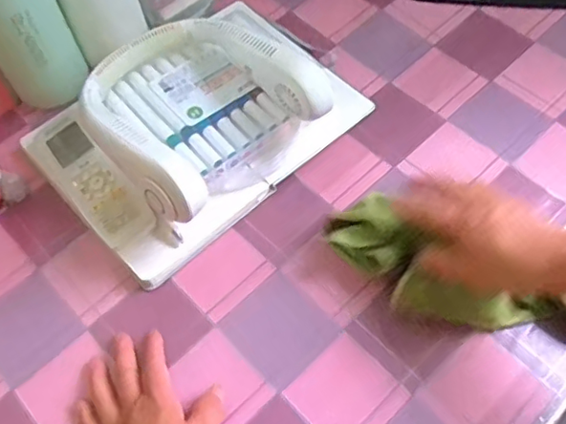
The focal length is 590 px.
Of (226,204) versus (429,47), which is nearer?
(226,204)

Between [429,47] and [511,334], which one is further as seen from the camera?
[429,47]

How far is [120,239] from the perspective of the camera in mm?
489

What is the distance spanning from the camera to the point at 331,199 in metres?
0.536

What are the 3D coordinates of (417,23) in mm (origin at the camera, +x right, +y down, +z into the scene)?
(148, -208, 647)

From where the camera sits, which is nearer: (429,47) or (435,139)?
(435,139)

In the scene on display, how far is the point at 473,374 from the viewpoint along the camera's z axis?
450 millimetres

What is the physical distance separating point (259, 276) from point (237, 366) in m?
0.078

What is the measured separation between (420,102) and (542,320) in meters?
0.247

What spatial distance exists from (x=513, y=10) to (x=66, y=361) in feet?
1.909

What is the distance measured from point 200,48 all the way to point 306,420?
0.366m

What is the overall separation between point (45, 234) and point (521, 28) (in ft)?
1.749

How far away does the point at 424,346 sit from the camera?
464 mm

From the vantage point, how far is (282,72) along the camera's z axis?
0.495 meters

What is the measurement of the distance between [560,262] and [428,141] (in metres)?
0.220

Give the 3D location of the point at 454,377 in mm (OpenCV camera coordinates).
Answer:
(131, 127, 450)

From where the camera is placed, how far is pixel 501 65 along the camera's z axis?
61.0 centimetres

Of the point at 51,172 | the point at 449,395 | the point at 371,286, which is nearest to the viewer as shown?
the point at 449,395

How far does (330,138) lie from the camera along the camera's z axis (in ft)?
1.808

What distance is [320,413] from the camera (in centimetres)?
44.4

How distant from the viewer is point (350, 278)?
1.625 feet

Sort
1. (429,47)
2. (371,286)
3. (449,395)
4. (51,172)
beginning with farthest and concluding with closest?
(429,47), (51,172), (371,286), (449,395)

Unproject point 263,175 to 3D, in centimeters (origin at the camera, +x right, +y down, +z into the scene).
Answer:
(-1.8, -3.4, 53.8)
